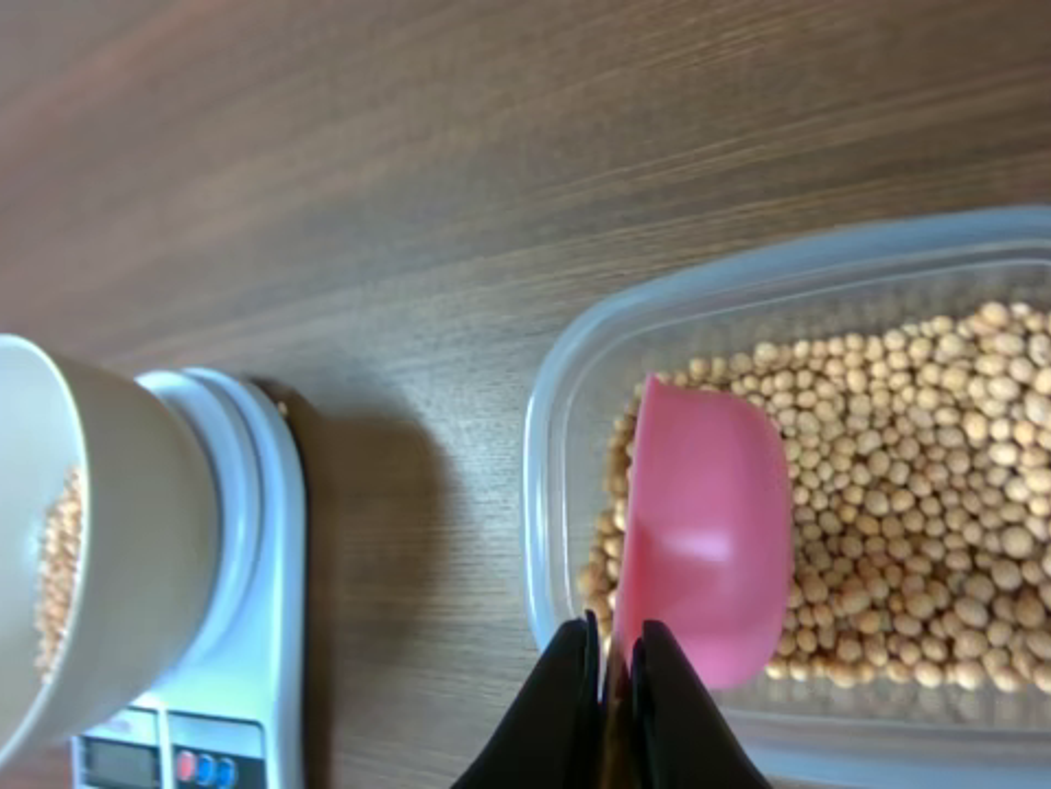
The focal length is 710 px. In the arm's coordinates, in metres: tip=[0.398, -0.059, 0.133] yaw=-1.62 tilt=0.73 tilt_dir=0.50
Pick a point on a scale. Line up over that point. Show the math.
Scale: pixel (209, 733)
Going straight down, the gripper lands at: (787, 588)
Error right in the image ≈ -0.263 m
Error up in the image ≈ -0.077 m
Image right, in the arm's axes = (cos(yaw), sin(yaw)) = (cos(-1.62), sin(-1.62)) = (-0.049, -0.999)
Image up, in the arm's axes = (-sin(yaw), cos(yaw)) = (0.999, -0.049)
Move = error right × image right + error up × image up = -0.263 × (-0.049, -0.999) + (-0.077) × (0.999, -0.049) = (-0.064, 0.267) m
New position = tip + move = (0.398, -0.059) + (-0.064, 0.267) = (0.334, 0.208) m
Distance to move = √((-0.064)² + 0.267²) = 0.275 m
Lined up before moving (within 0.02 m)? 0.275 ≥ 0.02, so no
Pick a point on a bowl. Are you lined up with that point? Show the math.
Bowl: pixel (33, 415)
Going straight down, the gripper lands at: (787, 588)
Error right in the image ≈ -0.338 m
Error up in the image ≈ 0.062 m
Image right, in the arm's axes = (cos(yaw), sin(yaw)) = (cos(-1.62), sin(-1.62)) = (-0.049, -0.999)
Image up, in the arm's axes = (-sin(yaw), cos(yaw)) = (0.999, -0.049)
Move = error right × image right + error up × image up = -0.338 × (-0.049, -0.999) + 0.062 × (0.999, -0.049) = (0.079, 0.335) m
New position = tip + move = (0.398, -0.059) + (0.079, 0.335) = (0.477, 0.276) m
Distance to move = √(0.079² + 0.335²) = 0.344 m
Lined up (within 0.02 m)? 0.344 ≥ 0.02, so no
